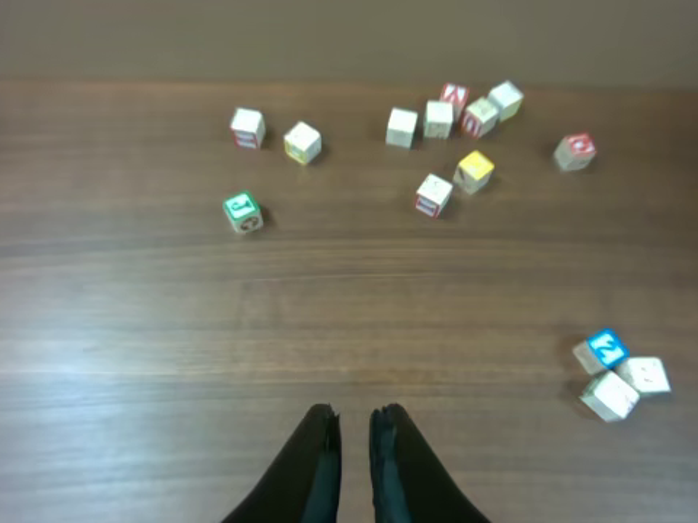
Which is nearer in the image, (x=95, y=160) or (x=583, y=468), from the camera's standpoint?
(x=583, y=468)

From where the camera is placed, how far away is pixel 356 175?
545 millimetres

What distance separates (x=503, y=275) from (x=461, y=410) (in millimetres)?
149

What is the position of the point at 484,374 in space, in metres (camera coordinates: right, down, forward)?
(0.130, 0.107, 0.445)

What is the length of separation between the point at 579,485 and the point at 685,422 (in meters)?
0.125

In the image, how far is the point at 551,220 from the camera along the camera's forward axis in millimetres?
523

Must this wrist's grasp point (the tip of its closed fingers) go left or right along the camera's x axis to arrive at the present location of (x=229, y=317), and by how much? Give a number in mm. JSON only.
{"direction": "left", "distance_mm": 119}

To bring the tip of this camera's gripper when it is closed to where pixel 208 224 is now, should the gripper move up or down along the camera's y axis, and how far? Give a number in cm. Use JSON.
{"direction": "up", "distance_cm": 7.4}

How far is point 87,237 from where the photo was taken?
503 mm

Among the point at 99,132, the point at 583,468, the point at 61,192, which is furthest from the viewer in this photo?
the point at 99,132

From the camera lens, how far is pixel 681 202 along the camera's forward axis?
0.537m

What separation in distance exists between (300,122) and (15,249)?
33.8cm

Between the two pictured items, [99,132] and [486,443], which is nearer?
[486,443]

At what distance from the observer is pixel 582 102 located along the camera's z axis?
1.983 ft

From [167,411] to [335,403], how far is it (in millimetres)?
150

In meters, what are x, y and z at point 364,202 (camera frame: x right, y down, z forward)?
(0.017, -0.066, 0.528)

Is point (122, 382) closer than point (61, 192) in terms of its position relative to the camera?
Yes

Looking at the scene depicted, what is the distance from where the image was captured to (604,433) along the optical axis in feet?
1.386

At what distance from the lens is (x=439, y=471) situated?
0.214ft

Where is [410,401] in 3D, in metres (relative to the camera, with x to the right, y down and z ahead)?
(0.057, 0.129, 0.433)

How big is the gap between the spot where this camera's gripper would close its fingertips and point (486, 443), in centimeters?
36.8

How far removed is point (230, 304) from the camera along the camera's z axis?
18.61 inches

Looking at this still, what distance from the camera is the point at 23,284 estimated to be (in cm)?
47.9

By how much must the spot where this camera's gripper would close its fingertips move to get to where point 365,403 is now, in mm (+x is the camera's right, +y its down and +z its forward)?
(14, 96, 337)

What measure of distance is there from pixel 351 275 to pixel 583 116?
0.375 meters

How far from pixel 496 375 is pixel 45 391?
41.6cm

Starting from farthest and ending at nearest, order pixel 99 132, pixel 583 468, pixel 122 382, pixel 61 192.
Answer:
pixel 99 132, pixel 61 192, pixel 122 382, pixel 583 468
